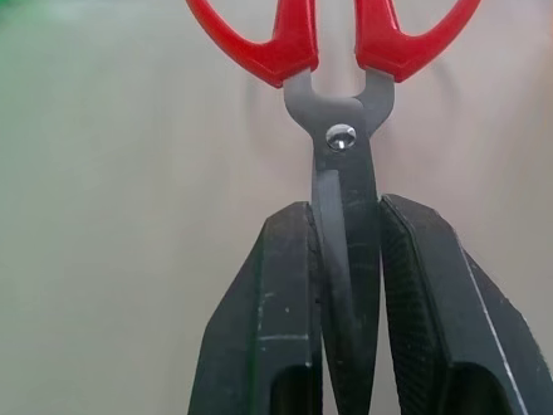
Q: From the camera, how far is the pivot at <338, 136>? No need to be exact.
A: 4 inches.
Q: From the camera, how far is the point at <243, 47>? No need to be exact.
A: 5 inches.
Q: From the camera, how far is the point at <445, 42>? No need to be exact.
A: 5 inches.
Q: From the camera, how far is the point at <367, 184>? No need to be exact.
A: 4 inches.
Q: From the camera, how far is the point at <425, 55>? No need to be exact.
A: 4 inches.
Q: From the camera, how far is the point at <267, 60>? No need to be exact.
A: 4 inches.
